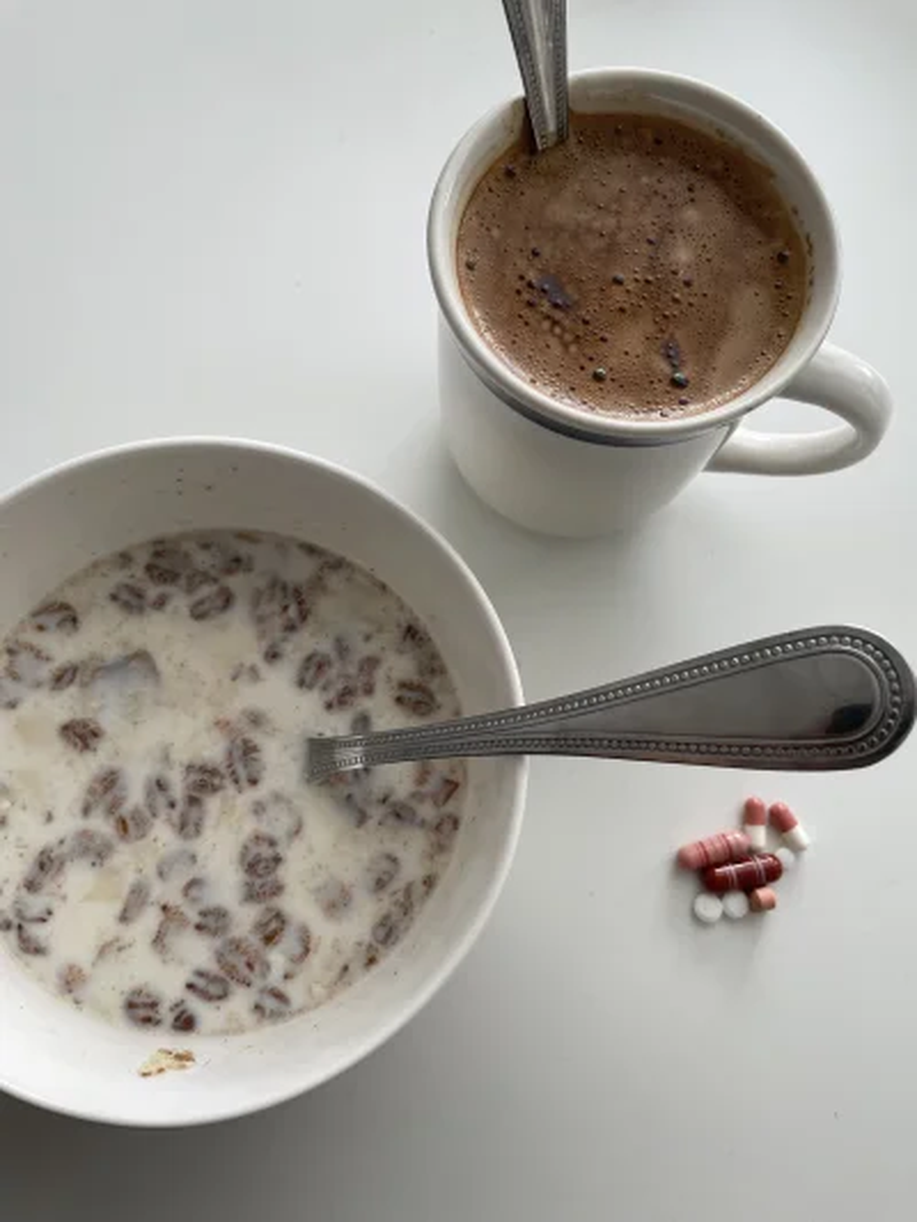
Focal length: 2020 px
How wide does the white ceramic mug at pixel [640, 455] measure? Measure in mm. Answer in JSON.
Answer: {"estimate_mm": 94}
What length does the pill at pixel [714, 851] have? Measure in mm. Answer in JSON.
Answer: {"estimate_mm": 17}
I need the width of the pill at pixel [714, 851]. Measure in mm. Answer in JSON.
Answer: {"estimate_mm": 7}
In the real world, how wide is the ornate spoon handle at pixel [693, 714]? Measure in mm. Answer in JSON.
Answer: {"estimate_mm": 19}
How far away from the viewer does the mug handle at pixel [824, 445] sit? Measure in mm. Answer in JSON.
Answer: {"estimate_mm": 461}
